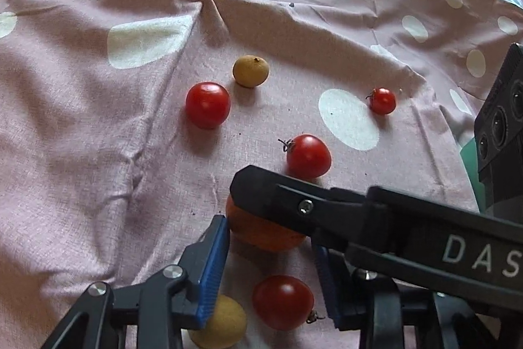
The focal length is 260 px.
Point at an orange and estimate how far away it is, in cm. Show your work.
Pixel: (267, 235)
Edge pixels: (226, 213), (292, 248)
Size in pixels = sqrt((292 - 226)^2 + (248 - 213)^2) = 75 px
Actual size: about 3.5 cm
Distance from the camera = focal length * actual size / size in pixels = 260 * 3.5 / 75 = 12.1 cm
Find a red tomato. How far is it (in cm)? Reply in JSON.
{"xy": [283, 300], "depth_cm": 10.6}
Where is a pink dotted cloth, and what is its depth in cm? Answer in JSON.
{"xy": [73, 172], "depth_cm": 10.3}
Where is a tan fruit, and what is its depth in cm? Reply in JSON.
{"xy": [226, 327], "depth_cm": 9.1}
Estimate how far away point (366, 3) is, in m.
0.384
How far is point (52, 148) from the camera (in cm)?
11.1
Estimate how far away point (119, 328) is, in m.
0.061
